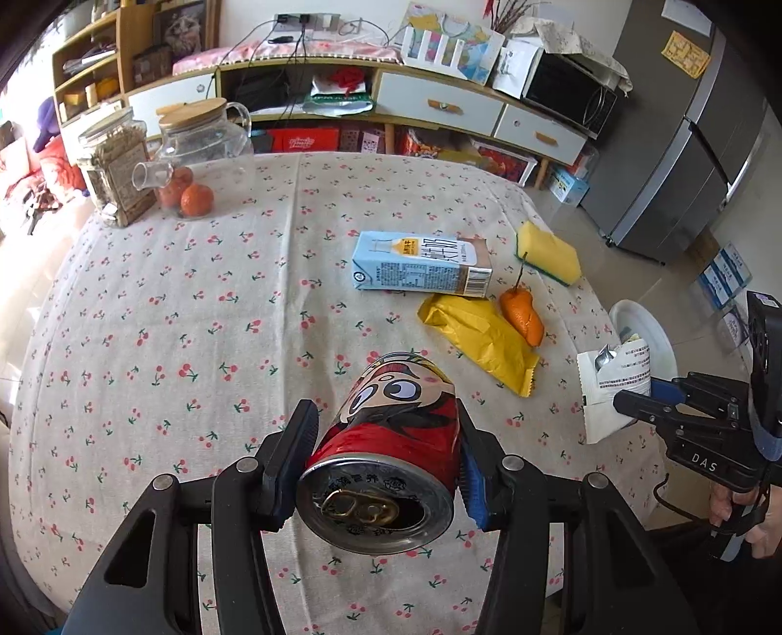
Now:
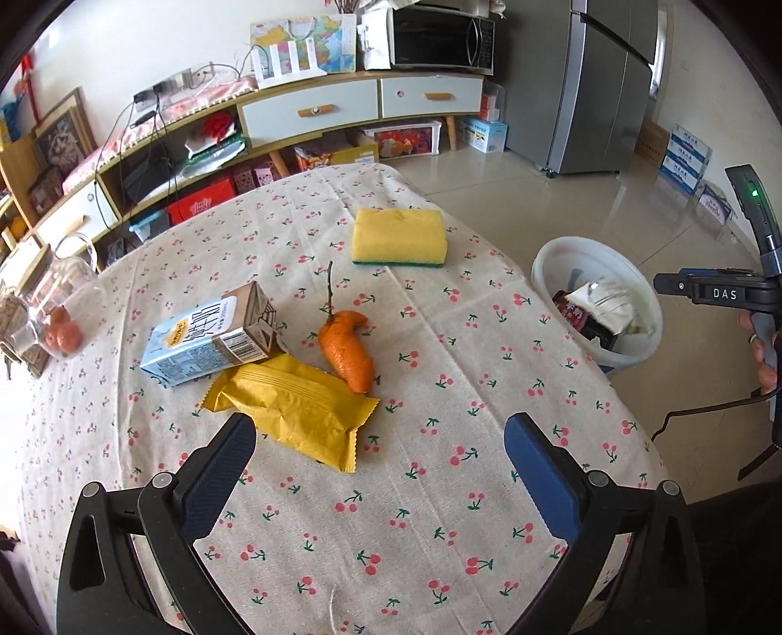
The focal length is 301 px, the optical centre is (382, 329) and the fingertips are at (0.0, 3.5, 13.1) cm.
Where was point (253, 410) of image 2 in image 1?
[469, 331]
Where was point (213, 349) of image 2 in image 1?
[454, 274]
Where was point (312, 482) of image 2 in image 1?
[493, 399]
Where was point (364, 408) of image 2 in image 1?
[533, 358]
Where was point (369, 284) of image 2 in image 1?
[526, 277]
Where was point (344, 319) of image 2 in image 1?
[528, 295]
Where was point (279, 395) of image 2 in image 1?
[491, 327]
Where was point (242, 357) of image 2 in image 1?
[467, 289]
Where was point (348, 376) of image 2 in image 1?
[529, 333]
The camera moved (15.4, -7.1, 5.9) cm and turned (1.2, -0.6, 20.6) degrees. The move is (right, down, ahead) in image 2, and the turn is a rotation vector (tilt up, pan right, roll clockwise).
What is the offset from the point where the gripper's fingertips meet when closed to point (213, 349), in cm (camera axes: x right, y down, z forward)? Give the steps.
Same point in image 1: (454, 274)
Lens distortion: too large to triangulate
Depth ≈ 17.7 cm
Right of the camera ≈ -11.2 cm
Down from the camera ≈ 1.3 cm
Offset = (right, down, depth) − fingertips = (-11.2, 1.3, 17.7) − (0.0, 3.5, 13.1) = (-11.2, -2.2, 4.6) cm
Between the fingers? no
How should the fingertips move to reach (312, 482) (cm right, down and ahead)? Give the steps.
Same point in image 1: (493, 399)
Lens distortion: too large to triangulate
Depth ≈ 17.0 cm
Right of the camera ≈ -4.5 cm
Down from the camera ≈ 9.7 cm
Offset = (right, down, depth) − fingertips = (-4.5, 9.7, 17.0) − (0.0, 3.5, 13.1) = (-4.5, 6.2, 3.9) cm
Between the fingers? no
